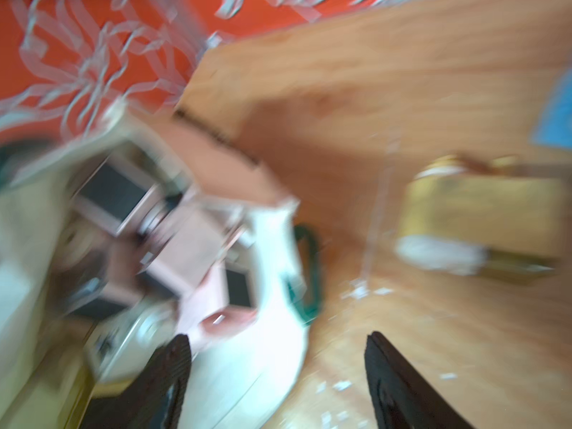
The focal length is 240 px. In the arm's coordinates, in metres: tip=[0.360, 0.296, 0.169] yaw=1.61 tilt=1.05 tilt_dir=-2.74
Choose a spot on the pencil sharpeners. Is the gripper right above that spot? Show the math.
Pencil sharpeners: at (180, 245)
Spot straight below the gripper: (372, 348)
Gap right in the image ≈ -0.139 m
Gap up in the image ≈ 0.079 m
Image right, in the arm's axes = (cos(yaw), sin(yaw)) = (cos(1.61), sin(1.61)) = (-0.039, 0.999)
Image up, in the arm's axes = (-sin(yaw), cos(yaw)) = (-0.999, -0.039)
Move = gap right * image right + gap up * image up = -0.139 * (-0.039, 0.999) + 0.079 * (-0.999, -0.039) = (-0.074, -0.142) m
Goal = tip + move = (0.360, 0.296) + (-0.074, -0.142) = (0.286, 0.154) m
Distance to move = sqrt((-0.074)^2 + (-0.142)^2) = 0.160 m
Lined up (within 0.02 m)? 0.160 >= 0.02, so no
